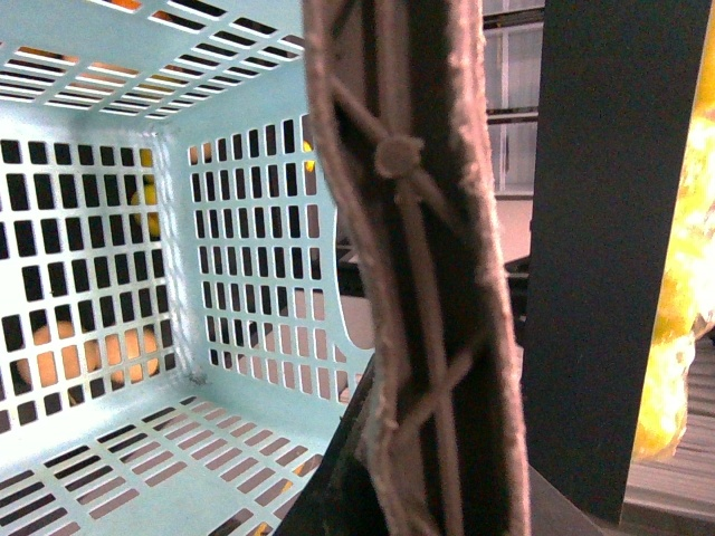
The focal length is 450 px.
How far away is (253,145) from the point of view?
1.066ft

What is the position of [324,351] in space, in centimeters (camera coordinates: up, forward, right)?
(-5.2, 30.1, -2.1)

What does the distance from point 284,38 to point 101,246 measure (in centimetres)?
18.9

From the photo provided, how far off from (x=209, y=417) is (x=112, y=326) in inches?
3.72

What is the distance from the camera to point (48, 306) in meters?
0.273

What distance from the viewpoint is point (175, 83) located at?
250mm

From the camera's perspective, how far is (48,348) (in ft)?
0.904

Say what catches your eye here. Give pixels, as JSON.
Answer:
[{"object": "brown handle", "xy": [436, 336]}]

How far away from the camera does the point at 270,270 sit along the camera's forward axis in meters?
0.284

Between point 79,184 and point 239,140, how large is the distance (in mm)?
109

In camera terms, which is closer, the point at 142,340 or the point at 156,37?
the point at 156,37

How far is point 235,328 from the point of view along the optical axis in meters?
0.325

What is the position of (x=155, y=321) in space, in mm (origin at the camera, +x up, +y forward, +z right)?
(-34, 327, -148)

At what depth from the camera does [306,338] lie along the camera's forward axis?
30.9 centimetres

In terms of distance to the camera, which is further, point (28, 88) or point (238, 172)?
point (238, 172)

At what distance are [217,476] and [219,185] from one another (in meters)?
0.189

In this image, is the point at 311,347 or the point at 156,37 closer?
the point at 156,37

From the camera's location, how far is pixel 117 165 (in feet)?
0.980
